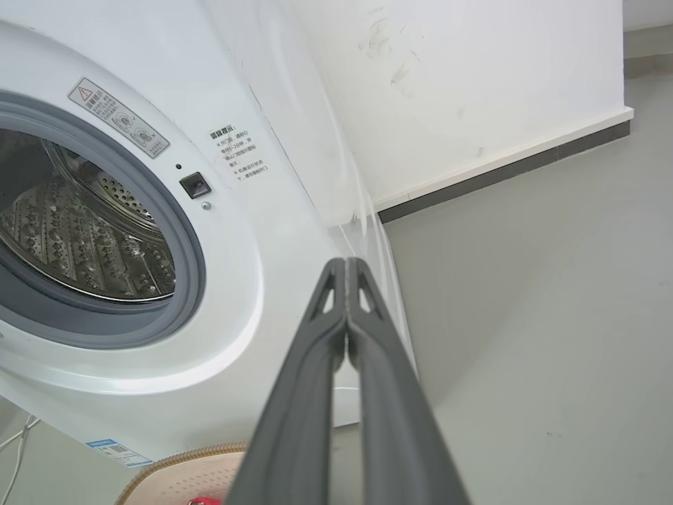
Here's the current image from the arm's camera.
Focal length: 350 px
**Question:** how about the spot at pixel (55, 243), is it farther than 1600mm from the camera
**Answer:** No

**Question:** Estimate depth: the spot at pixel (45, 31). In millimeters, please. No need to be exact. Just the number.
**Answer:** 240

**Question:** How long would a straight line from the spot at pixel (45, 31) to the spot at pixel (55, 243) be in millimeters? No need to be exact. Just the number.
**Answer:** 548

